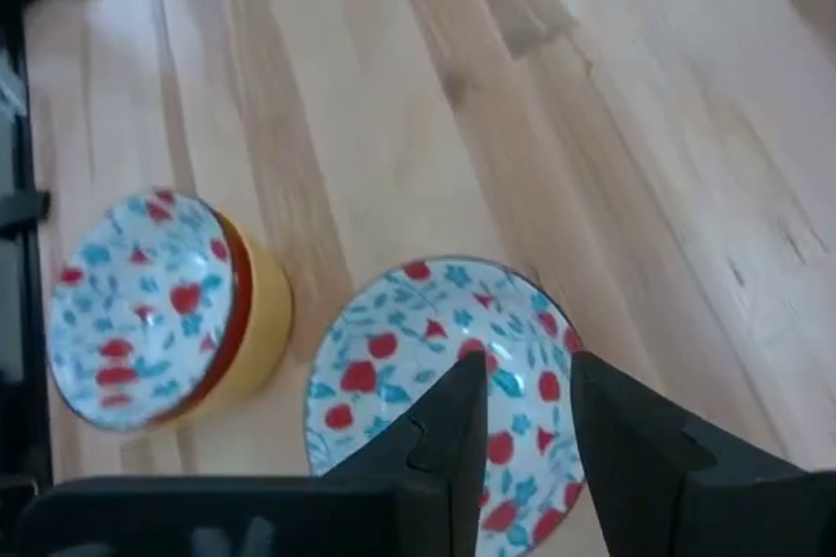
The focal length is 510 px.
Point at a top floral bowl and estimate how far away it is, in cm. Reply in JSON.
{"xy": [143, 294], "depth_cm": 29.2}
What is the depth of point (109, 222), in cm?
26.8
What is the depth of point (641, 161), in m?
0.25
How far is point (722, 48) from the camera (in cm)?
24.9
